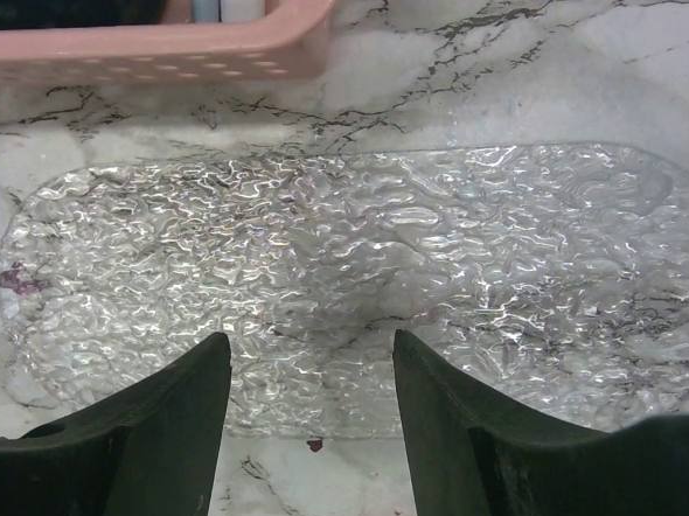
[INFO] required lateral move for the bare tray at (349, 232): right
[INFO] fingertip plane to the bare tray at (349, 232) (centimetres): 4.7
